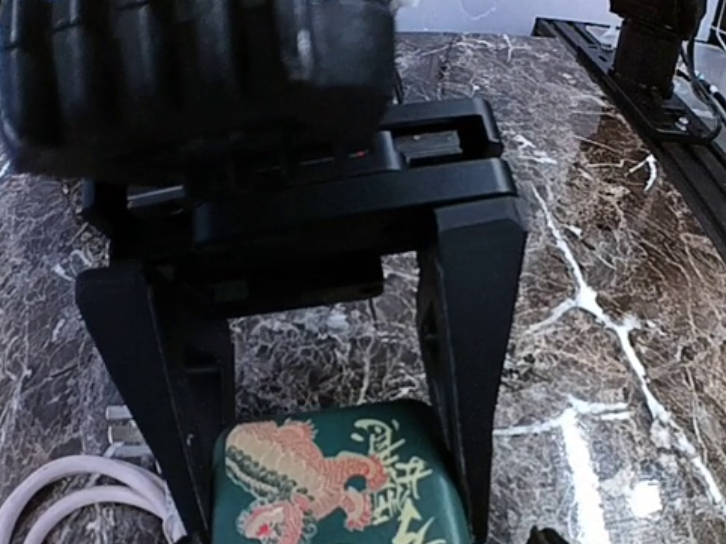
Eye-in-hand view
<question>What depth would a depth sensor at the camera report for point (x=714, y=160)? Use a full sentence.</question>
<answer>The range from the camera to point (x=714, y=160) is 364 mm.</answer>
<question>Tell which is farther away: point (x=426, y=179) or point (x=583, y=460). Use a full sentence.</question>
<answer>In terms of distance to the camera, between point (x=426, y=179) and point (x=583, y=460) the larger belongs to point (x=583, y=460).</answer>
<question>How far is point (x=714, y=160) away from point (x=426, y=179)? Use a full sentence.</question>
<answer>Point (x=714, y=160) and point (x=426, y=179) sit about 394 mm from each other.</answer>
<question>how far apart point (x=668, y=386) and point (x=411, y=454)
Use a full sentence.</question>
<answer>The distance from point (x=668, y=386) to point (x=411, y=454) is 175 mm.</answer>
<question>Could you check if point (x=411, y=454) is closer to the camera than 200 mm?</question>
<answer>Yes</answer>
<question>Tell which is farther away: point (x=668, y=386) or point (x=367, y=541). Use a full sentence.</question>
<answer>In this photo, of point (x=668, y=386) and point (x=367, y=541), the more distant one is point (x=668, y=386).</answer>
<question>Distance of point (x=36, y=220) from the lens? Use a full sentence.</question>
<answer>The camera is separated from point (x=36, y=220) by 324 mm.</answer>
